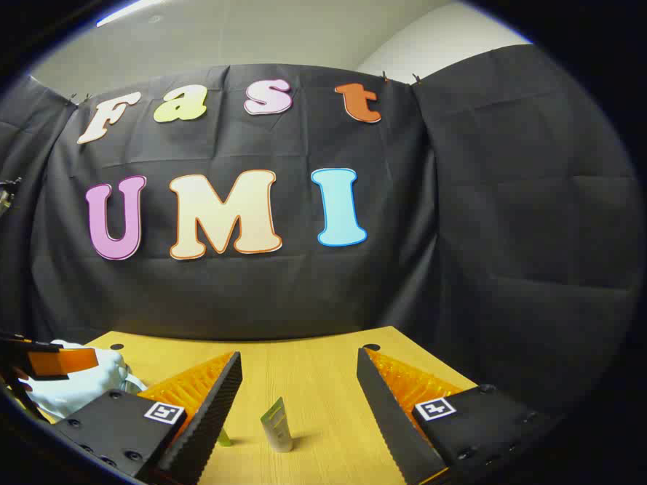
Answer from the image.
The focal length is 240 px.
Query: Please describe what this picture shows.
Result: The picture shows a two-jawed gripper with orange and black fingers over a light wooden table holding a small tube, with a black cloth backdrop bearing colourful letters behind it.
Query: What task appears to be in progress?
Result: Reaching for a small tube.
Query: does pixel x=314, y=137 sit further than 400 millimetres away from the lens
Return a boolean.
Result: True
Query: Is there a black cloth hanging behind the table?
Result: Yes, a black cloth hangs behind the table.
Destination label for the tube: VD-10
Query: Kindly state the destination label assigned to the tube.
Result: The destination label for the tube is VD-10.
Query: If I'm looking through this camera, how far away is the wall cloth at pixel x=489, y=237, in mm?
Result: 713
